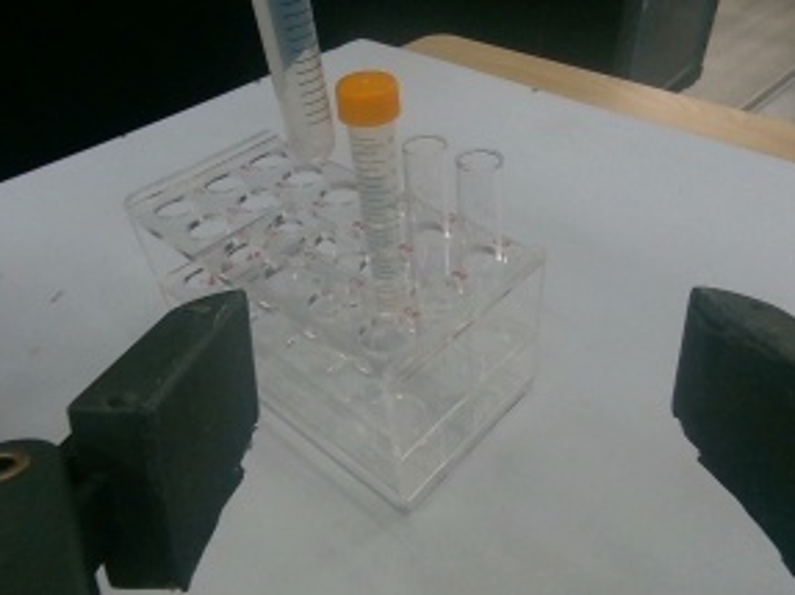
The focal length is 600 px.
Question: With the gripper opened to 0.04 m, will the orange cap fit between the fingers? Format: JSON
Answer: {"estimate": true}

